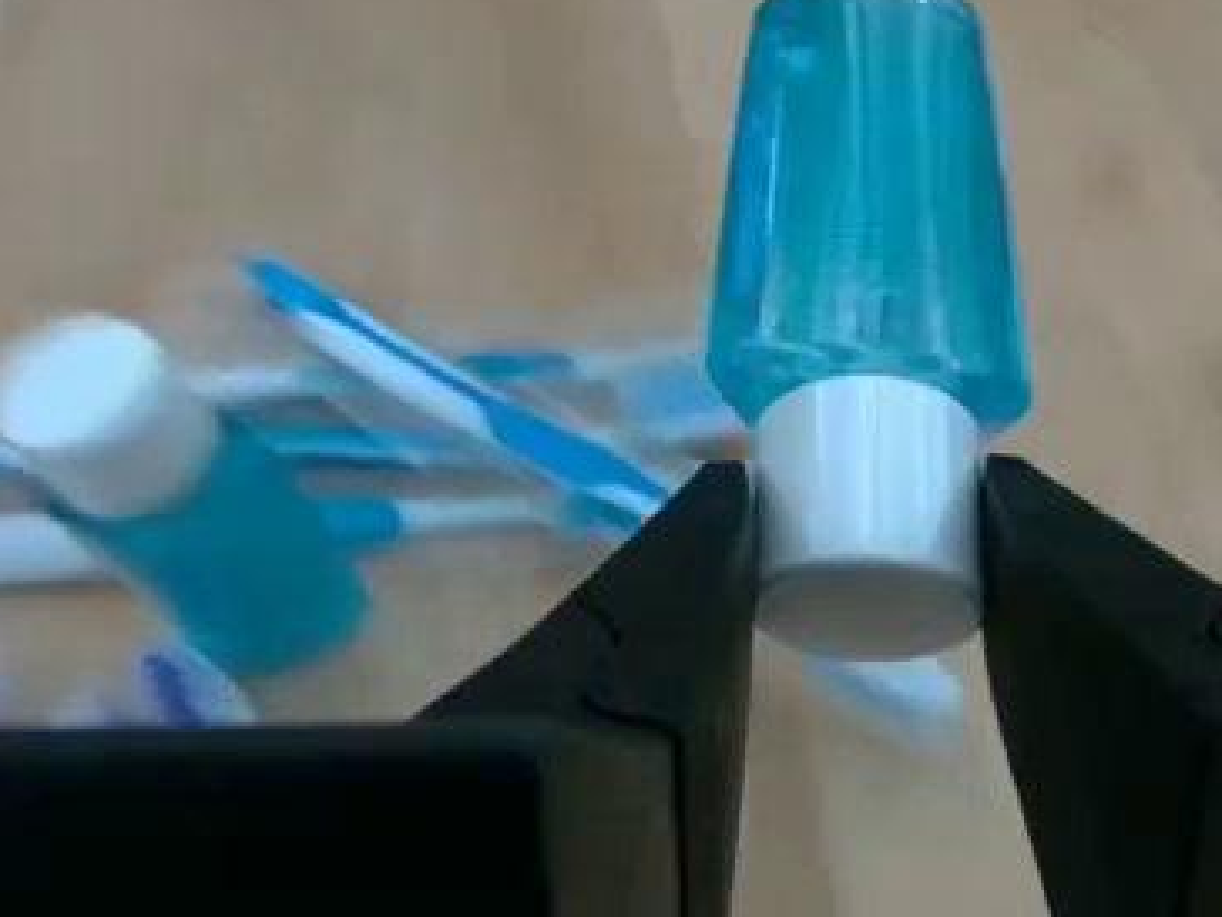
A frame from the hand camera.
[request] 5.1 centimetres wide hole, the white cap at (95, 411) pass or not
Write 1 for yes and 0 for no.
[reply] 1
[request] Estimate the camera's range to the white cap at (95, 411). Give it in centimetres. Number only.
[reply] 14.8
